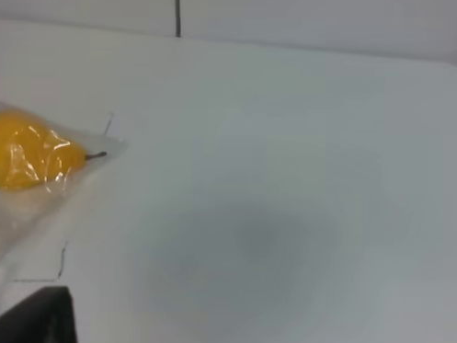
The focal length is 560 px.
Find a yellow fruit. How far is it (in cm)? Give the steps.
Position in the image: (18, 151)
Endpoints: (7, 190), (44, 125)
Span in the image = √((44 − 7)² + (190 − 125)²) = 75 px
Actual span ≈ 6.6 cm
Distance from the camera = focal length × actual span ÷ span in the image = 560 × 6.6 ÷ 75 = 49.3 cm
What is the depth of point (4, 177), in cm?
49.6
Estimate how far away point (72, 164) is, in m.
0.527
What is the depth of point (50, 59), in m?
0.660
